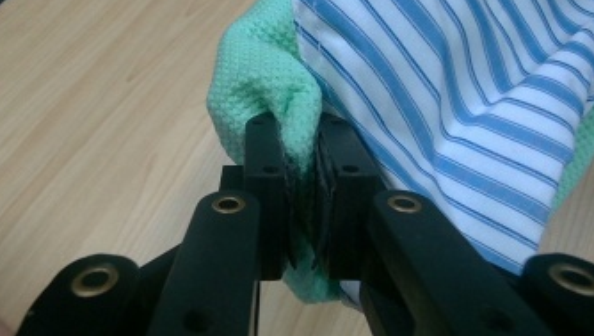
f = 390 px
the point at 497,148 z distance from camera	0.101 m
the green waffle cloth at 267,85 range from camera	0.088 m
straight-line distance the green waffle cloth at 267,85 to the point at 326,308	0.165 m
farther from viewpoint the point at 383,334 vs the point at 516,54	the point at 516,54
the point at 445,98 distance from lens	0.103 m
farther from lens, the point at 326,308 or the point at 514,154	the point at 326,308
